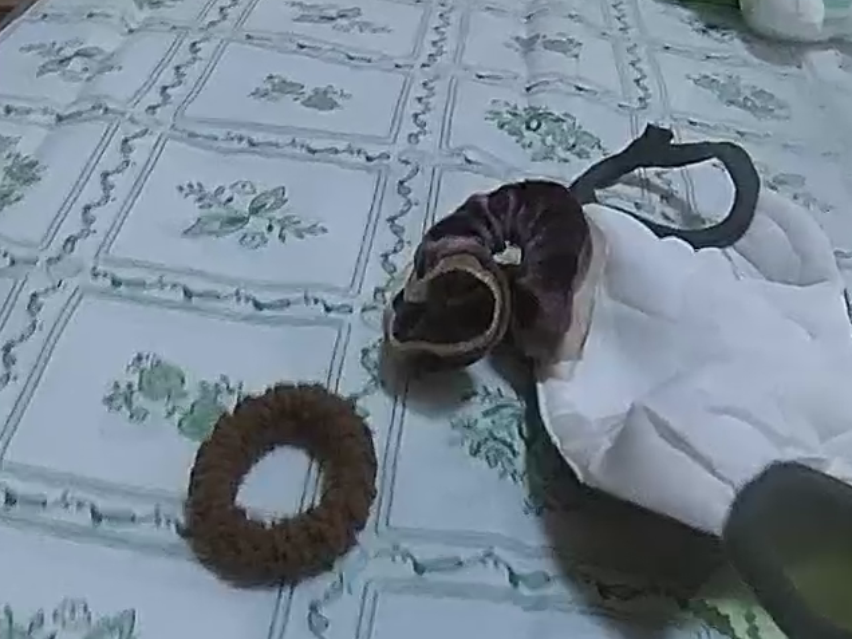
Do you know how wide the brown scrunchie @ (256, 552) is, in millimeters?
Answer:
44 mm
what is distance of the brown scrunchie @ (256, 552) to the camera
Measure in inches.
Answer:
9.0 in
